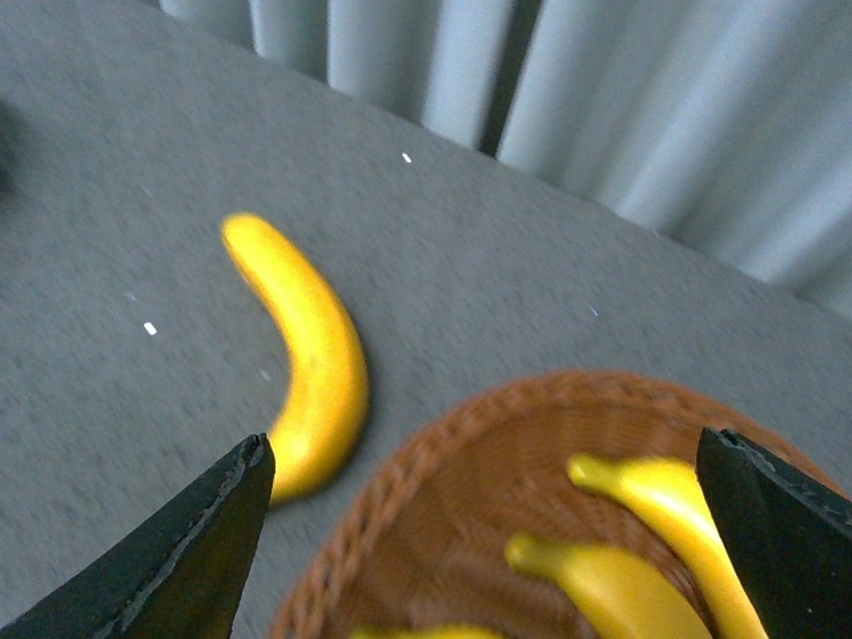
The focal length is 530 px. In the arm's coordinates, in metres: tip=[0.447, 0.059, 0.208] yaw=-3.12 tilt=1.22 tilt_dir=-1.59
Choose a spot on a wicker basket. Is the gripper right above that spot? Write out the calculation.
Wicker basket: at (413, 559)
Where the gripper would land: (391, 619)
Gap right in the image ≈ 0.009 m
Gap up in the image ≈ 0.024 m
Image right, in the arm's axes = (cos(yaw), sin(yaw)) = (cos(-3.12), sin(-3.12)) = (-1.000, -0.022)
Image up, in the arm's axes = (-sin(yaw), cos(yaw)) = (0.022, -1.000)
Move = gap right * image right + gap up * image up = 0.009 * (-1.000, -0.022) + 0.024 * (0.022, -1.000) = (-0.008, -0.024) m
Target = tip + move = (0.447, 0.059) + (-0.008, -0.024) = (0.439, 0.035) m
Length of the move = sqrt((-0.008)^2 + (-0.024)^2) = 0.025 m
Lined up (within 0.02 m)? 0.025 >= 0.02, so no
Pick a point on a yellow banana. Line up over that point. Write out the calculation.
Yellow banana: at (314, 429)
Where the gripper would land: (391, 619)
Gap right in the image ≈ -0.042 m
Gap up in the image ≈ 0.077 m
Image right, in the arm's axes = (cos(yaw), sin(yaw)) = (cos(-3.12), sin(-3.12)) = (-1.000, -0.022)
Image up, in the arm's axes = (-sin(yaw), cos(yaw)) = (0.022, -1.000)
Move = gap right * image right + gap up * image up = -0.042 * (-1.000, -0.022) + 0.077 * (0.022, -1.000) = (0.044, -0.076) m
Target = tip + move = (0.447, 0.059) + (0.044, -0.076) = (0.491, -0.017) m
Length of the move = sqrt(0.044^2 + (-0.076)^2) = 0.088 m
Lined up to begin with (within 0.02 m)? 0.088 >= 0.02, so no
